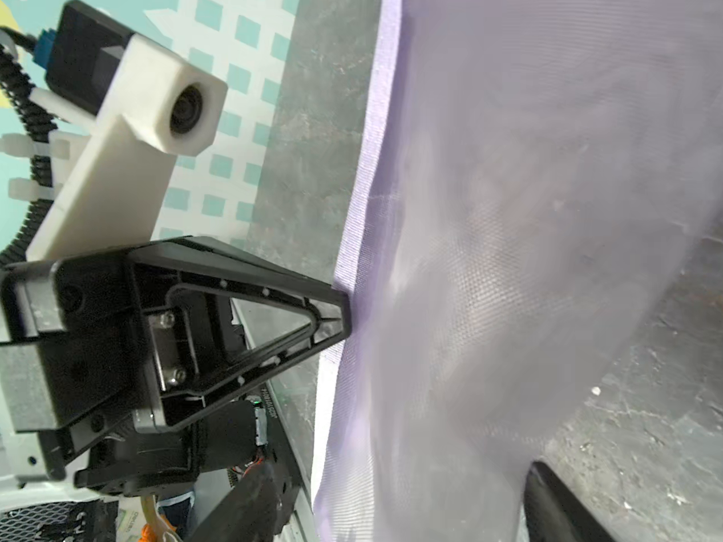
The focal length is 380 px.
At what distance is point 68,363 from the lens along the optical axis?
0.433ft

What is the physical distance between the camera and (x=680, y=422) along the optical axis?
0.393ft

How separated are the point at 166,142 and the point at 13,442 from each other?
103 mm

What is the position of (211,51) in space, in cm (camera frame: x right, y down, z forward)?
(-20.2, -28.1, 55.6)

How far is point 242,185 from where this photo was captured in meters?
0.638

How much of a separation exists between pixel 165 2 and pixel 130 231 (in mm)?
479

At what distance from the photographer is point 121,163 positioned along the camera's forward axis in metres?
0.154

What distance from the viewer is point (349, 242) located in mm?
155

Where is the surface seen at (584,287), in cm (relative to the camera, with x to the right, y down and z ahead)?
(9.5, 0.7, 15.3)

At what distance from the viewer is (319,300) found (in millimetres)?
151

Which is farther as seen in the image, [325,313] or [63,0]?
[63,0]

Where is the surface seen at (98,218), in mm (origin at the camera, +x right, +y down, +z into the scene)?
(-98, -18, 157)

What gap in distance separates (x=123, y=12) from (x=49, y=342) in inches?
20.71

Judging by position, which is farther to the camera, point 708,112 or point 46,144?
point 46,144

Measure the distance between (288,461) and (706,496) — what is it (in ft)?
1.083

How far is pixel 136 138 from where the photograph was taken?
0.501ft

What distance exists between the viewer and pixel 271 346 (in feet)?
0.540

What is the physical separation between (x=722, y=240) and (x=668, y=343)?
3.7 centimetres

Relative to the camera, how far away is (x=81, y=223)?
0.153 metres

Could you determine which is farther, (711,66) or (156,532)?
(156,532)

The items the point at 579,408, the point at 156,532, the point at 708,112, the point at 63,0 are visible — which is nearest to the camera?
the point at 708,112

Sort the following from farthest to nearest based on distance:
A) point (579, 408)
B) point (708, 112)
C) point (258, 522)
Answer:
point (579, 408), point (708, 112), point (258, 522)

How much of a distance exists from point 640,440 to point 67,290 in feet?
0.654
